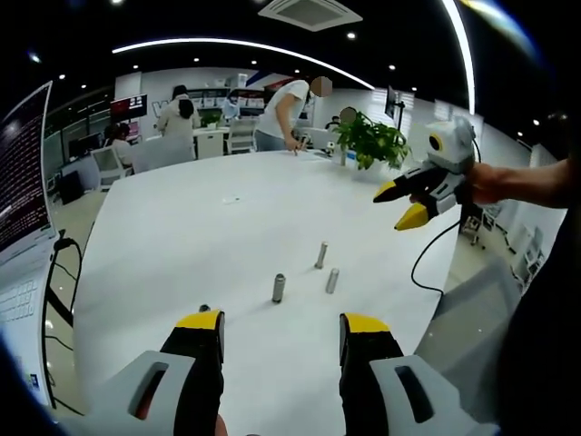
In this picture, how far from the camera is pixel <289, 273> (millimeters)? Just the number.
342
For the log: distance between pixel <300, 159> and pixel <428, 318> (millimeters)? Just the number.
1041
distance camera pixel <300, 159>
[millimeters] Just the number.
1104
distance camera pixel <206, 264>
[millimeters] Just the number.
337
